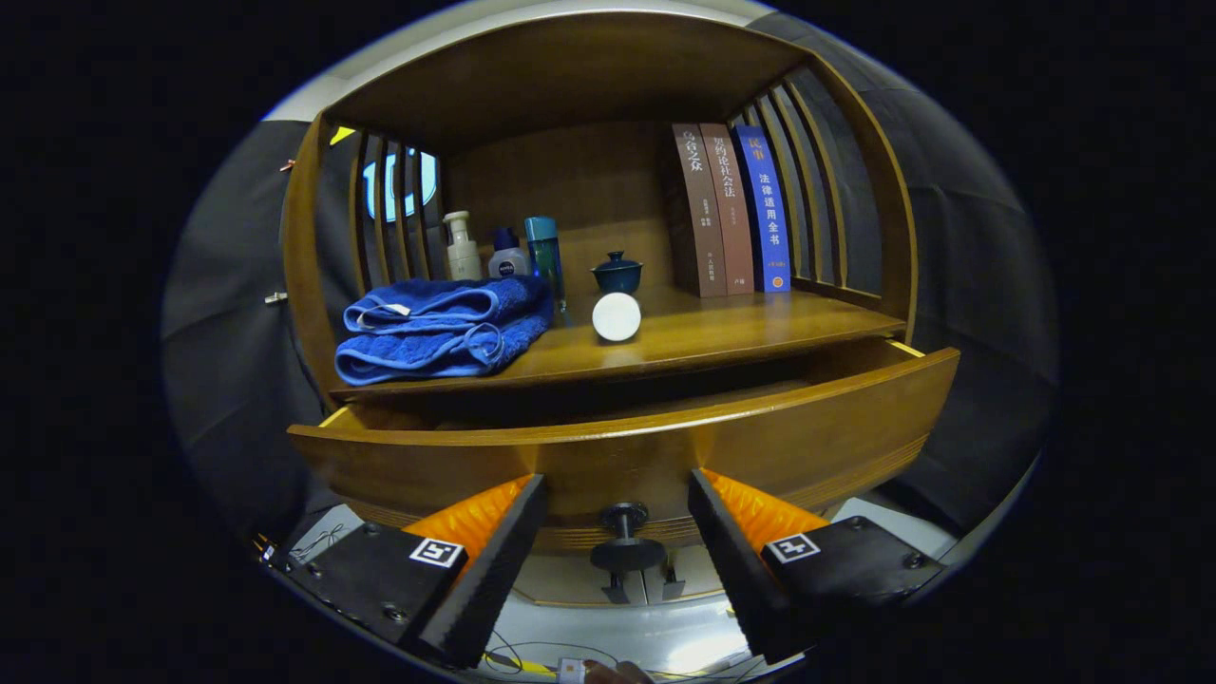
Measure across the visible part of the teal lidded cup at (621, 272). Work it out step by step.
True span ≈ 6.8 cm
Opposite edges: (591, 272), (641, 272)
Span in pixels = 641 − 591 = 50 px
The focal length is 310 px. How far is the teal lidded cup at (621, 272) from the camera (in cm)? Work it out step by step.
Depth = focal length × true span ÷ span in pixels = 310 × 6.8 ÷ 50 = 42.2 cm
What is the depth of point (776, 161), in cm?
30.4
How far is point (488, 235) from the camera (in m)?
0.476
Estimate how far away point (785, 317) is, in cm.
24.5
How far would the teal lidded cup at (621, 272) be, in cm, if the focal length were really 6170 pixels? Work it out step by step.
Depth = focal length × true span ÷ span in pixels = 6170 × 6.8 ÷ 50 = 839.1 cm
